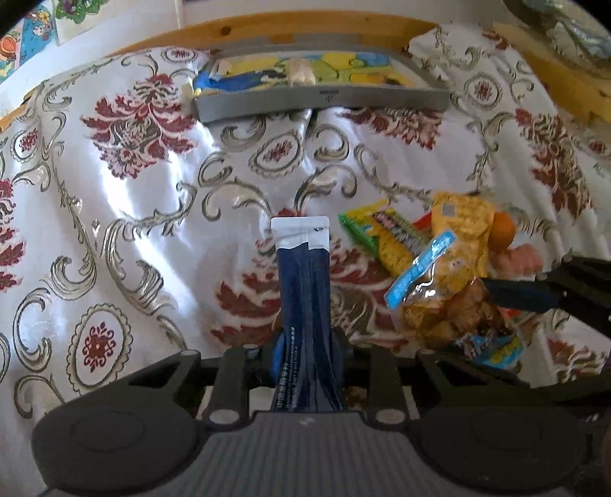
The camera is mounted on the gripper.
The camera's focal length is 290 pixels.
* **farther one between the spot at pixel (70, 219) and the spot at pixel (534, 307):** the spot at pixel (70, 219)
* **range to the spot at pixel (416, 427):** 5.2 cm
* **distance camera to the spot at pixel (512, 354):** 13.0 cm
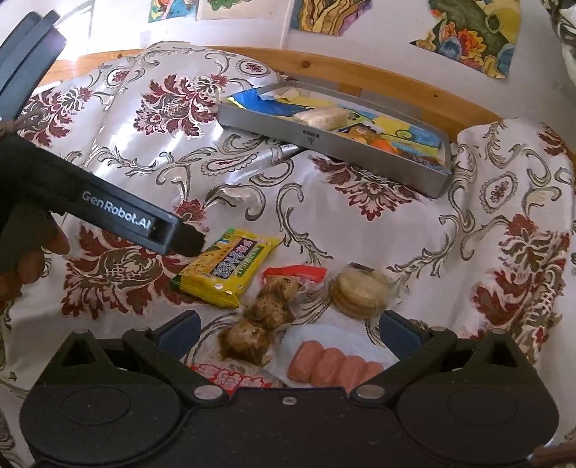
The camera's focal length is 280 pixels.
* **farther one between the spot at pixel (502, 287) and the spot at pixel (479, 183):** the spot at pixel (479, 183)
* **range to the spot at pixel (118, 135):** 32.0 cm
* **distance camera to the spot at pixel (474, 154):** 33.2 cm
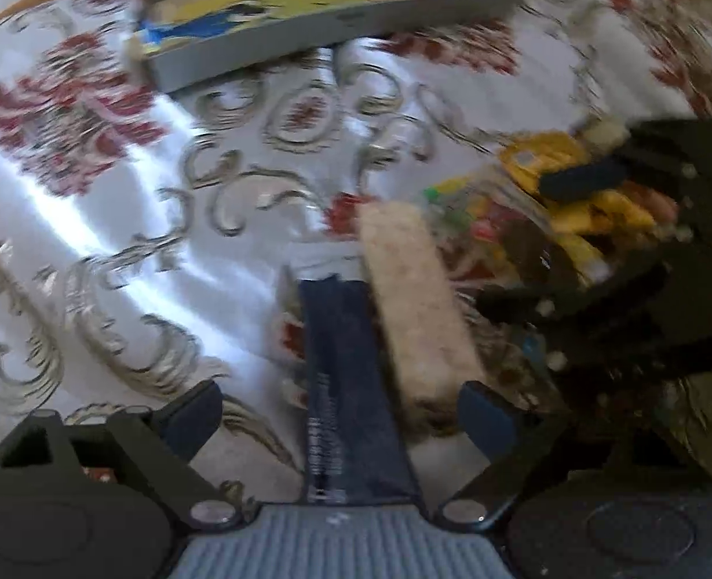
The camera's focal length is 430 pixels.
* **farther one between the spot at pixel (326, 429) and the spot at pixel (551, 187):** the spot at pixel (551, 187)
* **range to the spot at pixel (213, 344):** 18.0 cm
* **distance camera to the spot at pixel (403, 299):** 18.8 cm
